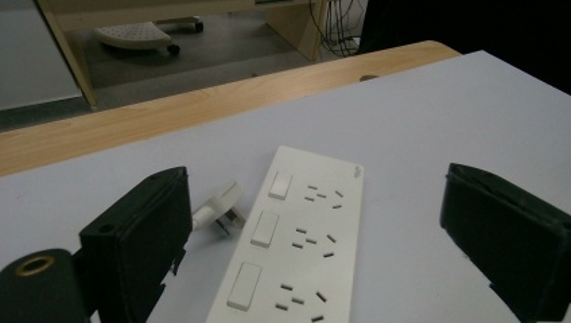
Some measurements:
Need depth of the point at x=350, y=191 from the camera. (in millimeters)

252 millimeters

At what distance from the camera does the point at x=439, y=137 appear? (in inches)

13.9 inches

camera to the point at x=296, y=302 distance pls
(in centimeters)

18.6 centimeters

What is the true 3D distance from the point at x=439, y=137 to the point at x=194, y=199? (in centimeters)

29.1 centimeters

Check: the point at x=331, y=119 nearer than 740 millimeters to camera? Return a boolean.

true

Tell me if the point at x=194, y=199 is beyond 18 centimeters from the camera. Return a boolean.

true

